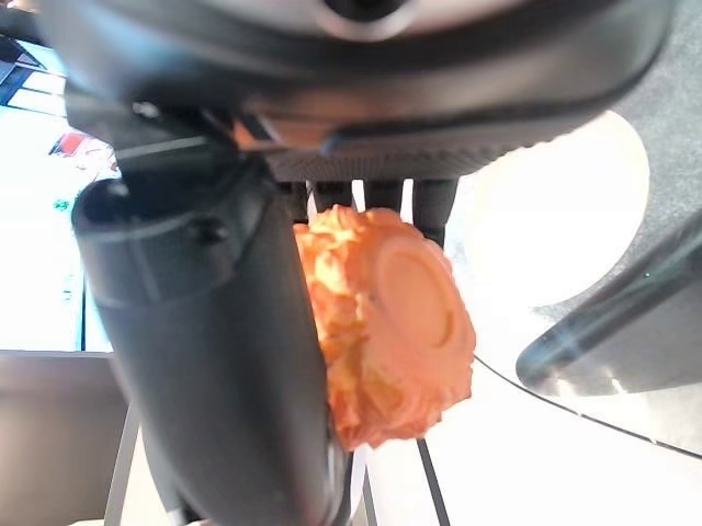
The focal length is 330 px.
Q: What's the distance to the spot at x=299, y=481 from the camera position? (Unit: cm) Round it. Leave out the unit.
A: 7
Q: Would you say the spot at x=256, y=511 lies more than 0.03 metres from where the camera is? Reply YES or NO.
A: YES.
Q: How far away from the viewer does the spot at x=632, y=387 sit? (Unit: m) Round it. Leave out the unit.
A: 0.23
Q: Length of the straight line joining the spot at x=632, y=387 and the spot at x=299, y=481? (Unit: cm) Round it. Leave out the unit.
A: 27
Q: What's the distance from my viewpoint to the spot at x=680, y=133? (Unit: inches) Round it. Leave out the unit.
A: 8
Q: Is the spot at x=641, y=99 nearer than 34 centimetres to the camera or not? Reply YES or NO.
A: YES.
